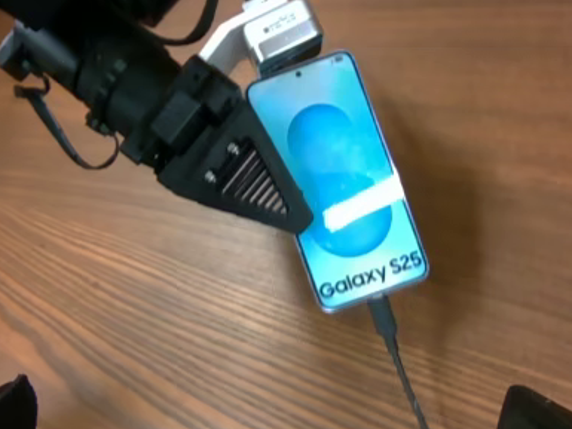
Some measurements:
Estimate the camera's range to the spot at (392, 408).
The camera is 30.8 cm from the spot at (392, 408).
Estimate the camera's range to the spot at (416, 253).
The camera is 27.0 cm from the spot at (416, 253).
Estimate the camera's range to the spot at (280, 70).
The camera is 28.6 cm from the spot at (280, 70).
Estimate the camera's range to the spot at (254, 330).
The camera is 36.9 cm from the spot at (254, 330).
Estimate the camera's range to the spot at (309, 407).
The camera is 33.0 cm from the spot at (309, 407).
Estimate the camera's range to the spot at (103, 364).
The camera is 41.5 cm from the spot at (103, 364).
